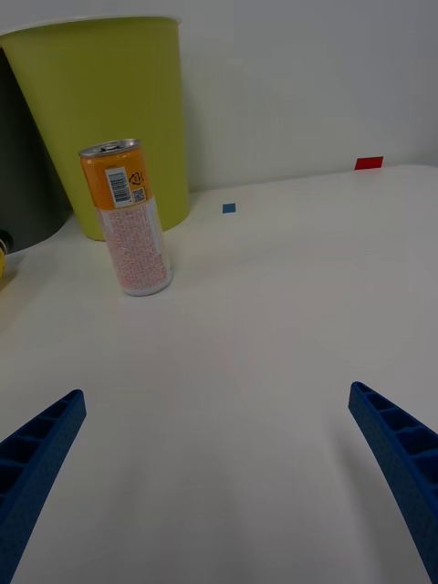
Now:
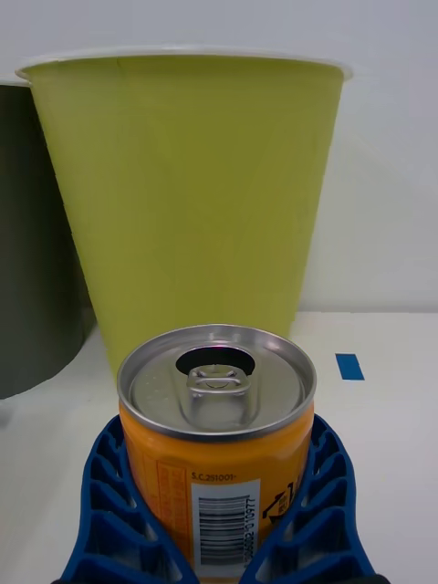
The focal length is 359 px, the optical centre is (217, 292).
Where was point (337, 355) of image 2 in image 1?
[223, 205]
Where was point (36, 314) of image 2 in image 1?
[28, 194]
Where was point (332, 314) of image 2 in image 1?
[229, 188]
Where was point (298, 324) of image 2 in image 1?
[204, 196]
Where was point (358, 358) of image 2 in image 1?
[236, 204]
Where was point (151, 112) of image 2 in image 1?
[65, 53]
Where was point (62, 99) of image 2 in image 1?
[21, 51]
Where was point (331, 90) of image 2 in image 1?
[157, 30]
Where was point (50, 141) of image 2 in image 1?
[18, 78]
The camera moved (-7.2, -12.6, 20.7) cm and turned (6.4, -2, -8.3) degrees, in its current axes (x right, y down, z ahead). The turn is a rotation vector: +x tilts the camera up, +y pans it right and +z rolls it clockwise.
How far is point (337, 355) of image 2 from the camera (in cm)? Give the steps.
Same point in image 1: (223, 205)
Lens distortion: small
Without the rotation = (223, 205) rotated by (-6.4, 2, 8.3) degrees = (245, 249)
Disparity in y = 249 - 355 = -106 px
Pixels from centre = 249 - 292 = -43 px
Depth = (focal length · move down - pixels from centre · move ahead) / disparity = (359 · (-12.6) - (-43) · 20.7) / (-106) = (-4523.4 - (-890.1)) / (-106) = -3633.3 / (-106) = 34.3 cm
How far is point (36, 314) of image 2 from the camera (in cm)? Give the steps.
Same point in image 1: (28, 194)
Lens distortion: small
Without the rotation = (28, 194) rotated by (-6.4, 2, 8.3) degrees = (61, 213)
Disparity in y = 213 - 314 = -101 px
Pixels from centre = 213 - 292 = -79 px
Depth = (focal length · move down - pixels from centre · move ahead) / disparity = (359 · (-12.6) - (-79) · 20.7) / (-101) = (-4523.4 - (-1635.3)) / (-101) = -2888.1 / (-101) = 28.6 cm
